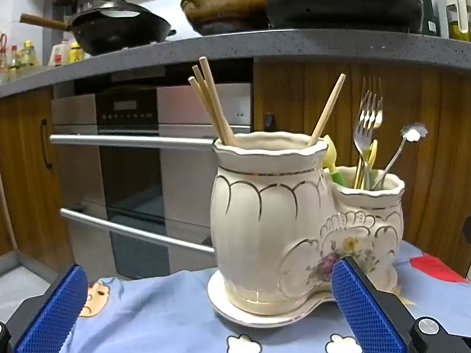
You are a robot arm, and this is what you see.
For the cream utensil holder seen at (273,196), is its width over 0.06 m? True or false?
true

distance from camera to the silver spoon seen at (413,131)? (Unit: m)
0.244

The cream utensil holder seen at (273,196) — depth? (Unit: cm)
19.5

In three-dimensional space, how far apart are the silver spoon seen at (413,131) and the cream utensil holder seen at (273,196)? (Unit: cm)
17.1

